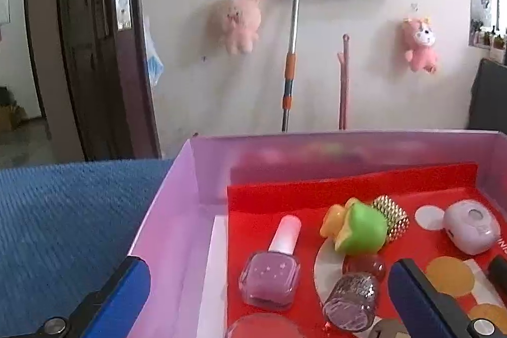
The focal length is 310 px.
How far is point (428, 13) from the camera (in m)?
1.10
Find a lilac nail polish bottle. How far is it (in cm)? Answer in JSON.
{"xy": [268, 280], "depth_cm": 18.3}
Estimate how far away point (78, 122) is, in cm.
119.6
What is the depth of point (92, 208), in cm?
28.6
